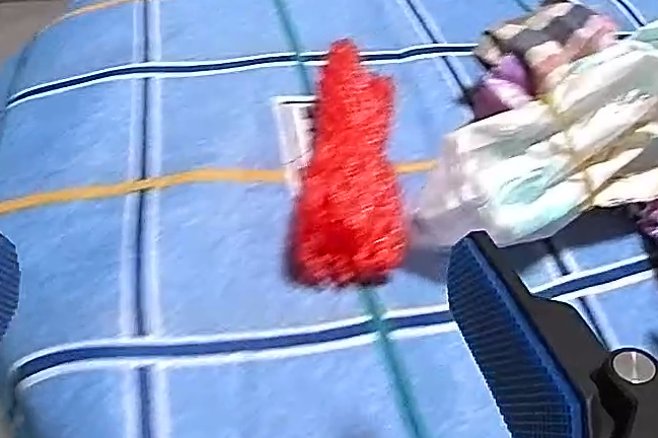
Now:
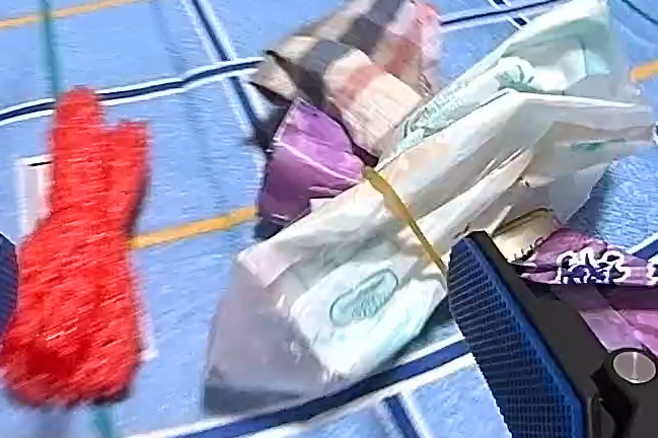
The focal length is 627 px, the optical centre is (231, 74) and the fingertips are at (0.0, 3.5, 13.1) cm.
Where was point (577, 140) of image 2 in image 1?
out of view
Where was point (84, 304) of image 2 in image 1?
[368, 202]
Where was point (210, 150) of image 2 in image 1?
[430, 107]
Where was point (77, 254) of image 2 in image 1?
[361, 165]
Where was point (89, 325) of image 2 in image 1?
[372, 218]
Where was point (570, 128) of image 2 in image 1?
out of view
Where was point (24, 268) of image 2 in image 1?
[324, 167]
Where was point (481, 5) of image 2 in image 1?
[630, 27]
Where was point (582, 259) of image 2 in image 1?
out of view
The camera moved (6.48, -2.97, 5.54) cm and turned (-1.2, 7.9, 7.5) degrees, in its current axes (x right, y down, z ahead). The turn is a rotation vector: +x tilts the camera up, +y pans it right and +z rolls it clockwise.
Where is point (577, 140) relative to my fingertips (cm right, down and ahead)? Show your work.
Same point in image 1: out of view, so can't triangulate
Depth by eye ≈ 15.6 cm
Right of the camera ≈ 9.7 cm
Down from the camera ≈ 1.9 cm
Offset = (right, down, depth) - fingertips = (9.7, 1.9, 15.6) - (0.0, 3.5, 13.1) = (9.7, -1.6, 2.5) cm
Between the fingers? no
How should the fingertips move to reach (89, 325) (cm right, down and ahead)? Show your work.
Same point in image 1: (372, 218)
Lens distortion: too large to triangulate
Depth by eye ≈ 16.0 cm
Right of the camera ≈ -3.9 cm
Down from the camera ≈ 6.9 cm
Offset = (right, down, depth) - fingertips = (-3.9, 6.9, 16.0) - (0.0, 3.5, 13.1) = (-3.9, 3.4, 2.9) cm
Between the fingers? no
